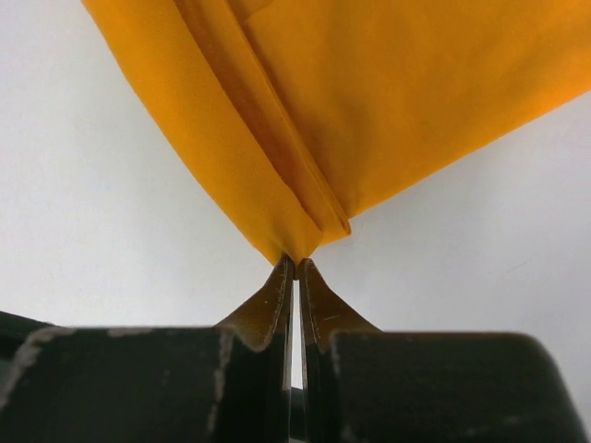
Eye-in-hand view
Q: Is the spot at (x=203, y=236) more than 100 mm from where the picture was taken? Yes or no?
A: yes
Q: Guess how far the spot at (x=572, y=78) is from the lens.
A: Estimated at 125 mm.
Q: Estimate the real-world distance between the shirt located at (x=388, y=102) and the spot at (x=61, y=39).
A: Approximately 148 mm.
Q: Depth reading at the spot at (x=523, y=134)?
A: The camera is 146 mm from the spot at (x=523, y=134).
